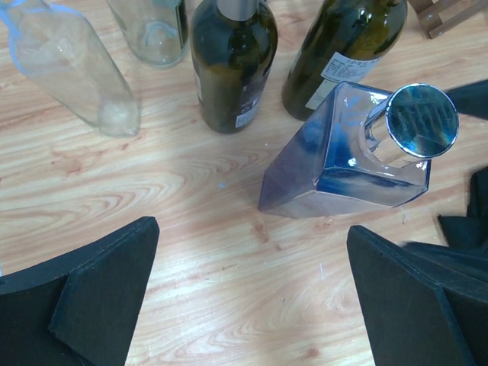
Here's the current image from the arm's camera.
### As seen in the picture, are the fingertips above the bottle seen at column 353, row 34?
no

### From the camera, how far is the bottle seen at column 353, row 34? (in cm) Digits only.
27.1

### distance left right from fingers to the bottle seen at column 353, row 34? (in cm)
right by 8.1

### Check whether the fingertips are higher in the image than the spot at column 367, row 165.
no

